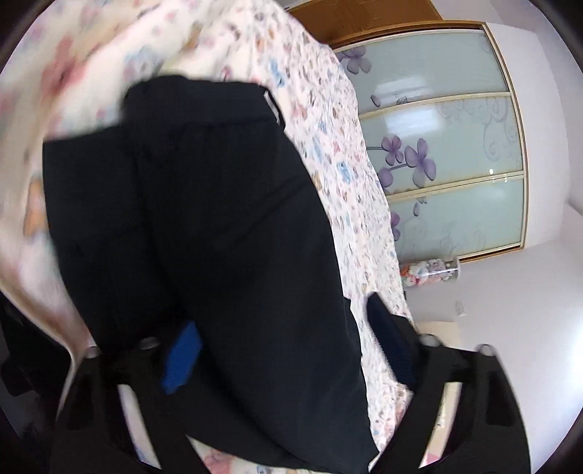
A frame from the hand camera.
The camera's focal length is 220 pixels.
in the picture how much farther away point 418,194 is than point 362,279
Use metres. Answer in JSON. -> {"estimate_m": 1.407}
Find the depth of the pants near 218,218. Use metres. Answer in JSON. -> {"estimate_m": 0.125}
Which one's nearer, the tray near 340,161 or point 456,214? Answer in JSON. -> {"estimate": null}
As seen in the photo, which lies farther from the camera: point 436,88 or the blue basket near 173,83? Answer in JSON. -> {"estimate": null}
